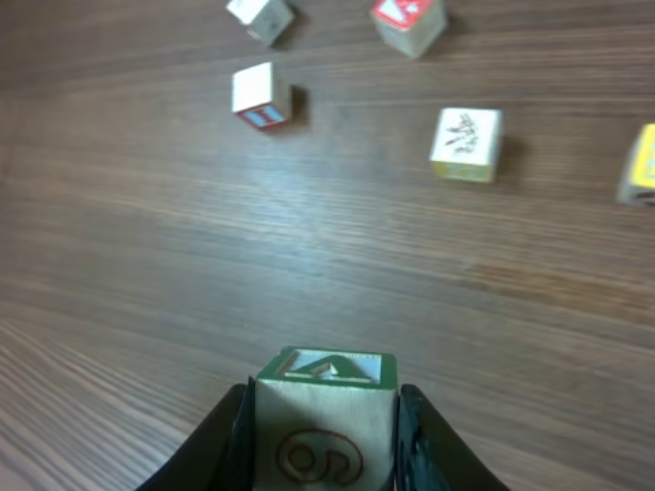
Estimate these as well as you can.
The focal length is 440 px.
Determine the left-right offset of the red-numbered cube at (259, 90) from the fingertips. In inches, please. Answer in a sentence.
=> Lining my fingers up with the red-numbered cube at (259, 90) takes a sideways move of 2 in to the left.
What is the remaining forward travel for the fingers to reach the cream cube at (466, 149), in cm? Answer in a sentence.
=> Measured along the approach axis, the fingertips are short of the cream cube at (466, 149) by 16 cm.
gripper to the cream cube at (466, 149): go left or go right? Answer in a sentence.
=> Relative to my fingers, the cream cube at (466, 149) is on my right.
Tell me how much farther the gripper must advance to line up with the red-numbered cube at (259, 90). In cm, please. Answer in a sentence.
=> The forward distance from the fingertips along the approach axis to the red-numbered cube at (259, 90) is 24 cm.
